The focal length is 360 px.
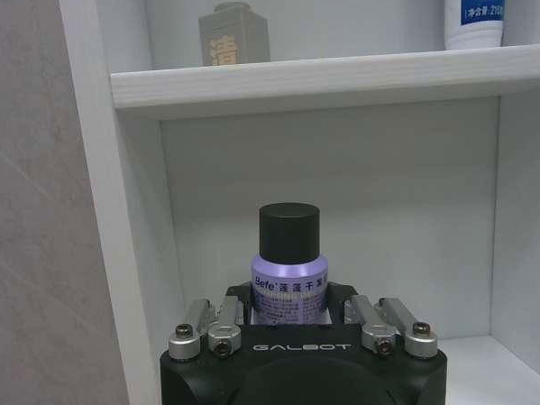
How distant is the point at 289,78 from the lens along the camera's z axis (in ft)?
0.588

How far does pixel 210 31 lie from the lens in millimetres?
214

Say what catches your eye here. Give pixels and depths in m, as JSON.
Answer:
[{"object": "grey jar", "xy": [233, 35], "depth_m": 0.208}, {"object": "purple bottle", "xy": [288, 261], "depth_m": 0.193}]

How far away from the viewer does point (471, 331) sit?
307mm

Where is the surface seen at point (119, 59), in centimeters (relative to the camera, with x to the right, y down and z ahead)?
(-8.2, -7.8, 19.4)

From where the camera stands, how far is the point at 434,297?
301mm

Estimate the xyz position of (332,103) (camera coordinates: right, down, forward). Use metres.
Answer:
(0.041, -0.065, 0.233)

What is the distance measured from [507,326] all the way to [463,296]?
3.9cm

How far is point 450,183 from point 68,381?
1.214 feet

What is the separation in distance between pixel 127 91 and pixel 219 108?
55 millimetres

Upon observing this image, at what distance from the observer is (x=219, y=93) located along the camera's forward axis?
18.0cm

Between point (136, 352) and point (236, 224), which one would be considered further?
point (236, 224)

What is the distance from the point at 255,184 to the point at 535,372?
25.3 centimetres

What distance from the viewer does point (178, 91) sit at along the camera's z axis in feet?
0.587

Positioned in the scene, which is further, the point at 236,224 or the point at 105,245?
the point at 236,224

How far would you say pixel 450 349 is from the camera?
29.4 centimetres

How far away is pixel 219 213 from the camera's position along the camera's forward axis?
28.3cm

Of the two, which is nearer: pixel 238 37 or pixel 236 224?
pixel 238 37
